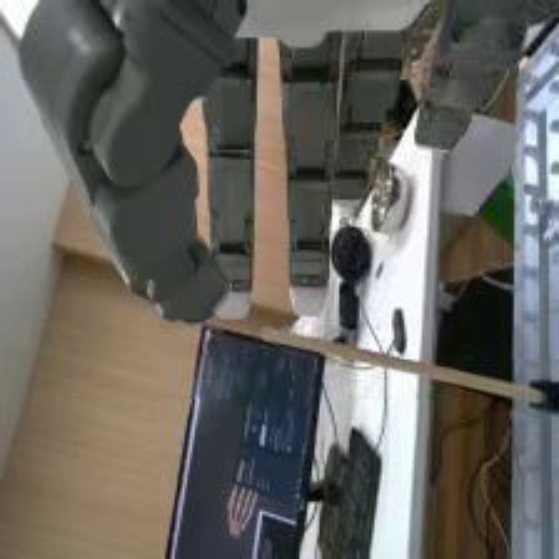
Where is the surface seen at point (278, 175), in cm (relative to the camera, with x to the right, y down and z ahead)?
(-3.8, -61.2, 272.0)

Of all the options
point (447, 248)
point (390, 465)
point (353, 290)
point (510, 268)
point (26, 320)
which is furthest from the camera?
point (26, 320)

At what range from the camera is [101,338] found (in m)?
2.455

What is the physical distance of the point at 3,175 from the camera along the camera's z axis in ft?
6.432

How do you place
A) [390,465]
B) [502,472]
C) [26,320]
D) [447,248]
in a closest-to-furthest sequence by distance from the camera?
[390,465] → [502,472] → [447,248] → [26,320]

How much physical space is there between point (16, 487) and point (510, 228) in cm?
302.0

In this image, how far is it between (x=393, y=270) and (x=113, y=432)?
2.303m

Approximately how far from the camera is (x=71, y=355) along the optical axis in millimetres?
2426

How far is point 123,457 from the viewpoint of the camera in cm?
232.3

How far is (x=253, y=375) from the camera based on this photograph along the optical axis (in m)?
0.875

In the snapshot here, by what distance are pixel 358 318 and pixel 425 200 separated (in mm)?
346

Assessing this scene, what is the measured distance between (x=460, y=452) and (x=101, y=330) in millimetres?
2328

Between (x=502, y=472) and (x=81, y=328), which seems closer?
(x=502, y=472)

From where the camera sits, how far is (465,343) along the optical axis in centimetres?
87.6

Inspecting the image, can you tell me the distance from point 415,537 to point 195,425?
1.865ft

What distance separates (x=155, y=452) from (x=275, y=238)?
142.2 cm

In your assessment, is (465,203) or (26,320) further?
(26,320)

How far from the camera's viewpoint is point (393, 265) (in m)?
0.717

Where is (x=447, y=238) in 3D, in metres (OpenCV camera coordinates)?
(0.920, -0.167, 1.900)

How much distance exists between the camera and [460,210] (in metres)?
0.637

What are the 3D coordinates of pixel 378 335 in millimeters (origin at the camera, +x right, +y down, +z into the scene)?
(206, 94, 740)

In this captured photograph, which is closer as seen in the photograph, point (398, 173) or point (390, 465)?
point (390, 465)

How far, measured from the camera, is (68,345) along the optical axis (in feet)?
7.995
